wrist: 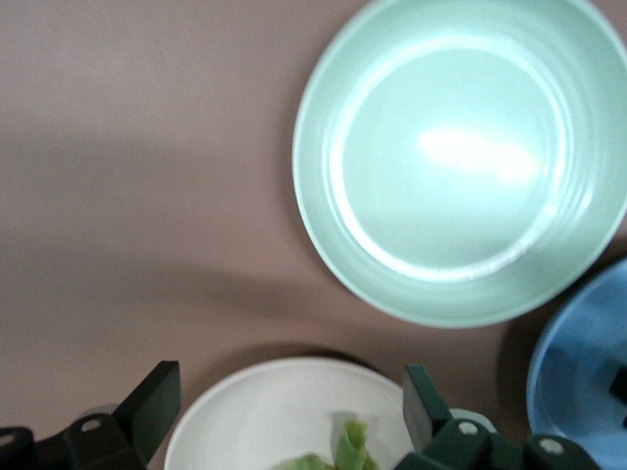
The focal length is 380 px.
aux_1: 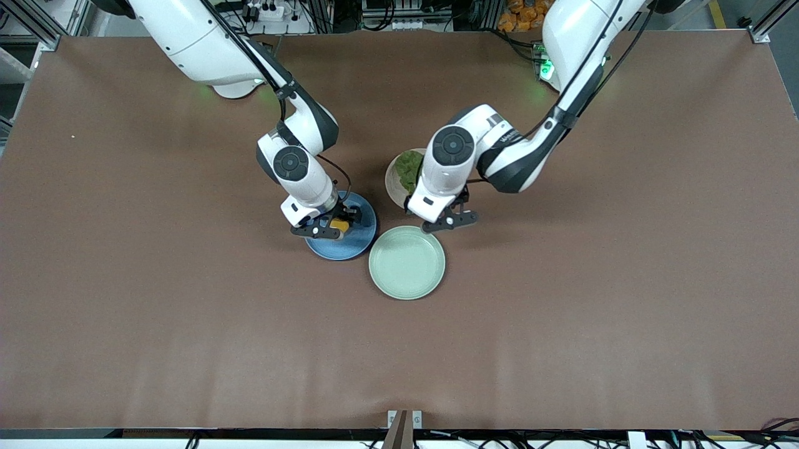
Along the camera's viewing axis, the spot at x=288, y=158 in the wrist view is 23.8 cm out.
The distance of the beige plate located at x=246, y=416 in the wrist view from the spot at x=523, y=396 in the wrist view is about 20.2 cm.
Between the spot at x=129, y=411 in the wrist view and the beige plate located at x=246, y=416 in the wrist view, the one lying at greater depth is the beige plate located at x=246, y=416 in the wrist view.
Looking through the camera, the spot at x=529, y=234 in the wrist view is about 24.2 cm away.
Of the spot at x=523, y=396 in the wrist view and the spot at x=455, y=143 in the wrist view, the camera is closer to the spot at x=455, y=143 in the wrist view.
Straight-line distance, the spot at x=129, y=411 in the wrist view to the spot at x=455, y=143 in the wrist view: 21.4 cm.
